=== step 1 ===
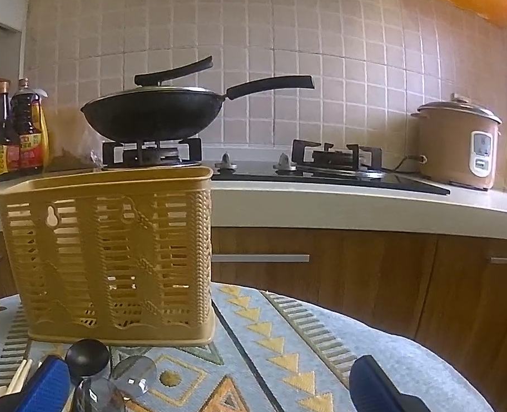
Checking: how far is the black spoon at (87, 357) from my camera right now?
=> around 23.1 centimetres
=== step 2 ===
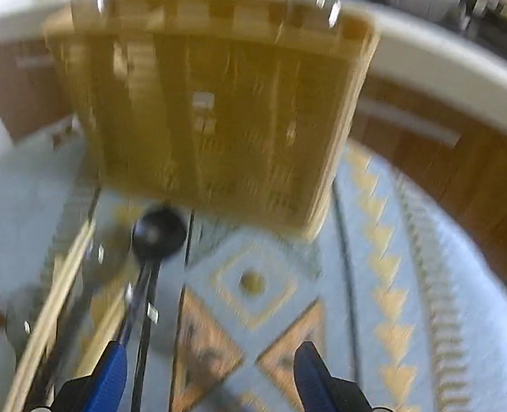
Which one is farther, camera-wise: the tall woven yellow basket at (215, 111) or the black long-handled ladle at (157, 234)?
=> the black long-handled ladle
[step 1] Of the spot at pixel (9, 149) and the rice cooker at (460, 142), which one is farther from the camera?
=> the rice cooker at (460, 142)
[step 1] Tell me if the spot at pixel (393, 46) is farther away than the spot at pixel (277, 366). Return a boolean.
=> true
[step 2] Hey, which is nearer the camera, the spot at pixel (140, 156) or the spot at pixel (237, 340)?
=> the spot at pixel (237, 340)
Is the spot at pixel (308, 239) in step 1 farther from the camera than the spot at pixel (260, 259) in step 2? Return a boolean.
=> true
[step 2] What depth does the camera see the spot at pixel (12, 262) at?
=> around 22.1 centimetres
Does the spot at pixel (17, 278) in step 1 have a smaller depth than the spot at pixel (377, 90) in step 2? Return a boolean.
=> true
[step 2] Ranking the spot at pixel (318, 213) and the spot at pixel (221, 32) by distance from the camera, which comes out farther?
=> the spot at pixel (318, 213)
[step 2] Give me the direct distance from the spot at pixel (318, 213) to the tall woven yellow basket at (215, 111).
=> around 9.9 centimetres
